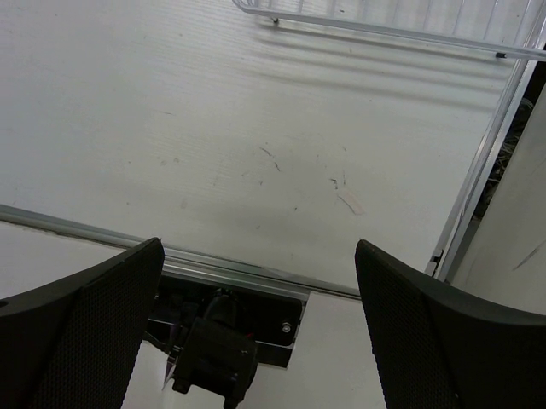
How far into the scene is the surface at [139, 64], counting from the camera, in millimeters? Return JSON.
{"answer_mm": 351}
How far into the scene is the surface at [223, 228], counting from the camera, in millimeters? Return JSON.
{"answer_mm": 407}
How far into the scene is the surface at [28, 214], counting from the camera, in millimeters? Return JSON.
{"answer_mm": 405}
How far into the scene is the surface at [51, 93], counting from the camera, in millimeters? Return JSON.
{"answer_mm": 362}
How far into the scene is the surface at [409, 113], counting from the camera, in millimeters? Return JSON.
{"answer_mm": 362}
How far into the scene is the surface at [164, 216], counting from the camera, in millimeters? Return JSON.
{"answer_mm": 403}
